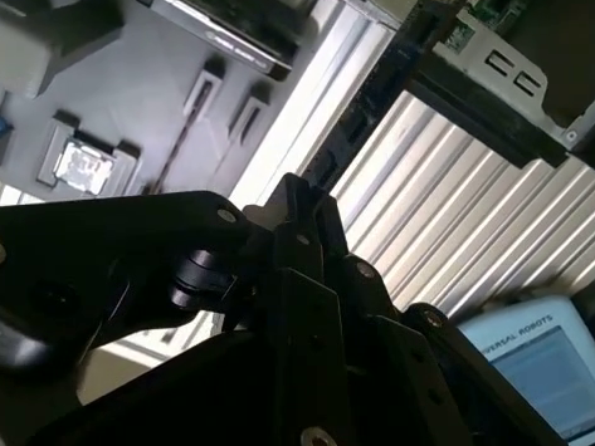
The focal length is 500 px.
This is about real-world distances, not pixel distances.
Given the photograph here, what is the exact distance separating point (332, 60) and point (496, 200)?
18.0 centimetres

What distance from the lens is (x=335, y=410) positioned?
69 mm

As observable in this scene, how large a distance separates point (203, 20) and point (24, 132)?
0.180 m

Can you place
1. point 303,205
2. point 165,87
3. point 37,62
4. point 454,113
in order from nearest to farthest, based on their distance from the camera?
point 303,205 < point 37,62 < point 454,113 < point 165,87

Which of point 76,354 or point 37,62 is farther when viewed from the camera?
point 37,62

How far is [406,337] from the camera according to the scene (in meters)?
0.094

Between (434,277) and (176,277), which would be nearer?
(176,277)

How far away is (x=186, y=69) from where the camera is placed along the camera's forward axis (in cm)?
34.1

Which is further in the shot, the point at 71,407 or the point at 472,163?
the point at 472,163

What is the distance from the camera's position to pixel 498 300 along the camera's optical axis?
0.462 m

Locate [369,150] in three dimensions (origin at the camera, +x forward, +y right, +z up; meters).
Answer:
(0.385, 0.055, 0.056)

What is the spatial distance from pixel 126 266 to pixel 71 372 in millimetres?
22

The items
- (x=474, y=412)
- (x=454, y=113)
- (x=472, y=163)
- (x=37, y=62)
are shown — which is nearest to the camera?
(x=474, y=412)

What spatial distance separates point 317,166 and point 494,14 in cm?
24.5

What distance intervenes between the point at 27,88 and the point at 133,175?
165mm

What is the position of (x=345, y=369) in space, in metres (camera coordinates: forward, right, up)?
(0.078, 0.007, -0.023)

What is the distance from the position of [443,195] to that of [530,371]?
201mm

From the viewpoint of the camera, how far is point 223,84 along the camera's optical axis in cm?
34.7

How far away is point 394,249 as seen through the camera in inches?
16.95

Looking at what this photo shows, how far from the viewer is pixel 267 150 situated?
1.249 feet

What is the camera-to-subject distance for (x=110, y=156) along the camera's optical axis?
0.357 m

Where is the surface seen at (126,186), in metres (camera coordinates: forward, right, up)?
(0.379, -0.132, 0.028)

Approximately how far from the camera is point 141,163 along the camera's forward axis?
1.219 ft
